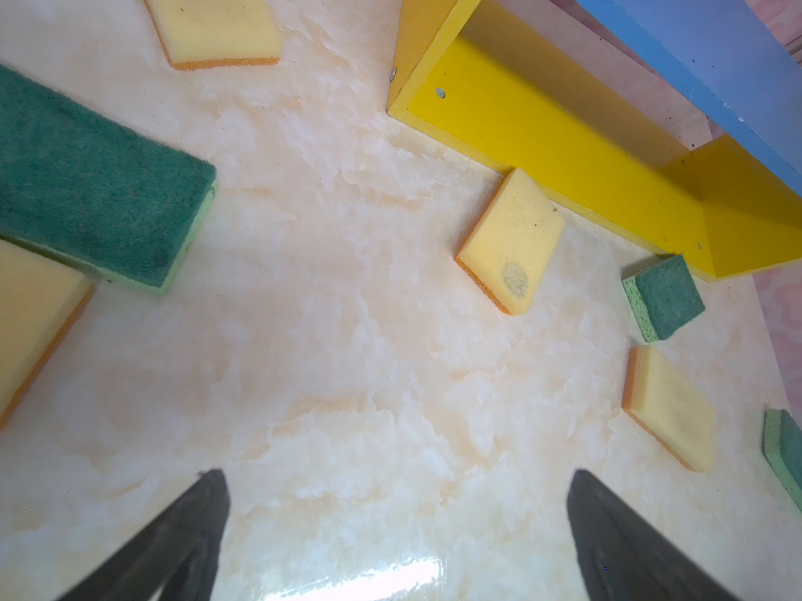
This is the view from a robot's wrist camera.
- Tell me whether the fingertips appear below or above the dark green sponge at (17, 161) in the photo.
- below
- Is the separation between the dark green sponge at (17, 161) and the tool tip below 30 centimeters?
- yes
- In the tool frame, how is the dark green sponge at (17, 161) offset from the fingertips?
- 16.7 centimeters left; 6.5 centimeters up; 10.6 centimeters forward
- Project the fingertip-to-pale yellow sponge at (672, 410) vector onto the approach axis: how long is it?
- about 19.2 centimeters
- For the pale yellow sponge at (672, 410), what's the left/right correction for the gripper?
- 27.3 centimeters right
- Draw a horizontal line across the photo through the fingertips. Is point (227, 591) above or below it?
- below
